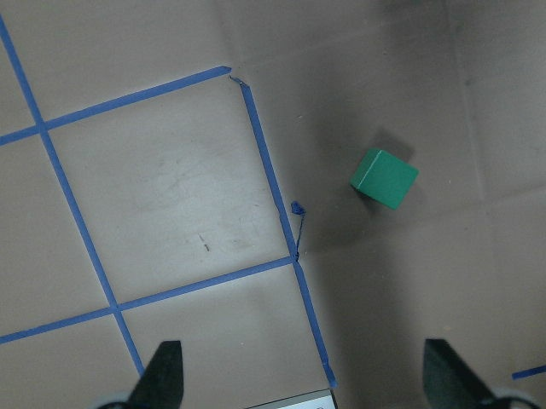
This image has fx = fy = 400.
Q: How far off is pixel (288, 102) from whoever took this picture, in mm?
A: 451 millimeters
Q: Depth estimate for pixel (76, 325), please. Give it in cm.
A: 50.7 centimeters
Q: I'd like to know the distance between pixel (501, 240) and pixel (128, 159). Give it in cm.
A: 46.1 centimeters
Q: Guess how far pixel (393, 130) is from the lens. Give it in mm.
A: 458 millimeters
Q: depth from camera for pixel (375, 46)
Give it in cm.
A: 43.9 centimeters
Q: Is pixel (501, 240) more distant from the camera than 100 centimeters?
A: nope
